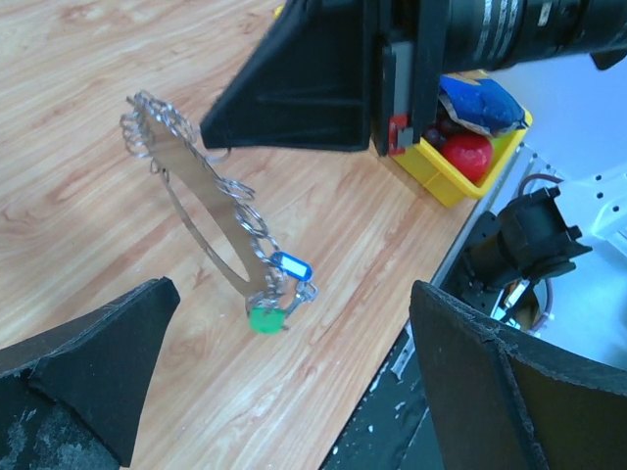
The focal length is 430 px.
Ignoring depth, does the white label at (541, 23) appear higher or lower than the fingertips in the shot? higher
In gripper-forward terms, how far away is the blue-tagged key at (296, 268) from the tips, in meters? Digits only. 0.187
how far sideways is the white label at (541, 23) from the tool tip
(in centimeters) right 9.6
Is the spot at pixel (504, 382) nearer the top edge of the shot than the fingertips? no
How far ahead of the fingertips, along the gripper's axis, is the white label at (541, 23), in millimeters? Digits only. 84
